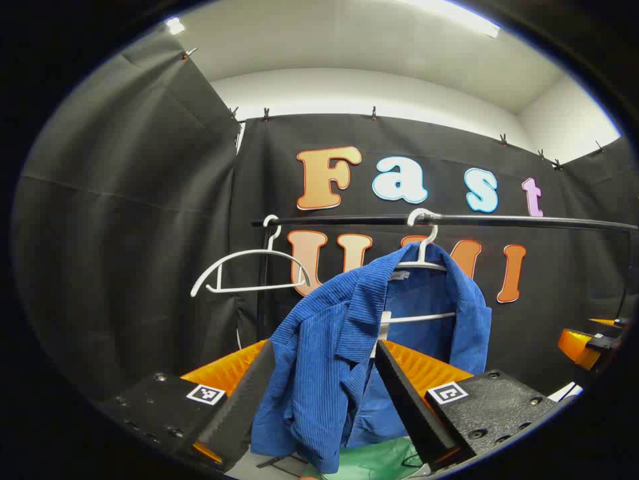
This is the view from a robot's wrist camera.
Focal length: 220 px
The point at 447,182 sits 74.1 centimeters from the camera.
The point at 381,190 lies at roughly 80.5 centimeters from the camera.
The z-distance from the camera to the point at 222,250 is 83.2 centimeters.
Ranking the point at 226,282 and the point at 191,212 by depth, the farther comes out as the point at 226,282.
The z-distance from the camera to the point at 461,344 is 25.4 centimeters.
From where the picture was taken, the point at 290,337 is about 24.9 centimeters away.
